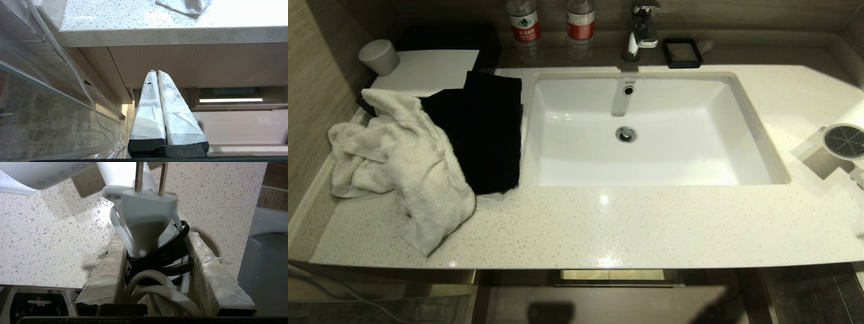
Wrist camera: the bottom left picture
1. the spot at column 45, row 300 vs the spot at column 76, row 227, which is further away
The spot at column 45, row 300
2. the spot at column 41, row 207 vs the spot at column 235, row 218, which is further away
The spot at column 235, row 218
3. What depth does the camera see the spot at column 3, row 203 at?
192mm
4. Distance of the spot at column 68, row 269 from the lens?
215mm
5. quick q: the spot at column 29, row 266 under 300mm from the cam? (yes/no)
Yes
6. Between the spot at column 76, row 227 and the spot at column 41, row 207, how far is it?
52mm
